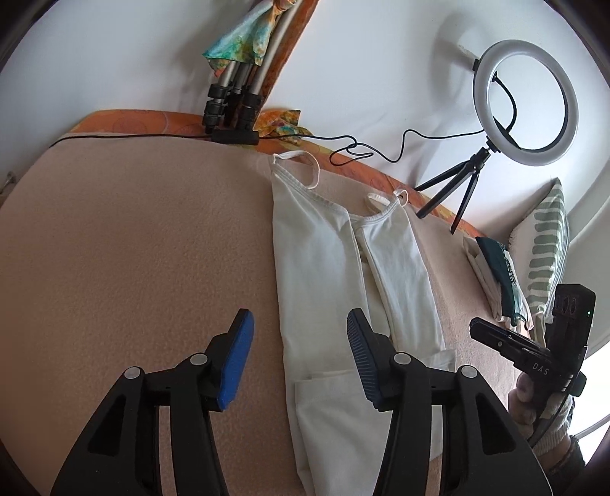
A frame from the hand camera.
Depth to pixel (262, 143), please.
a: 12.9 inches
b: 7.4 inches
a: 12.9 inches
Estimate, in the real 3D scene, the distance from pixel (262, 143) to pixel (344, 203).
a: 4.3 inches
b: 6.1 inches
b: 6.1 inches
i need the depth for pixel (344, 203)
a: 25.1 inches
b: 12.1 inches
b: 12.1 inches
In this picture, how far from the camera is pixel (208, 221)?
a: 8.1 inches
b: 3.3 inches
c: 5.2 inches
a: 8.1 inches
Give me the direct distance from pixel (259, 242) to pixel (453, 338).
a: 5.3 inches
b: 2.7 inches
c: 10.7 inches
c: 10.7 inches
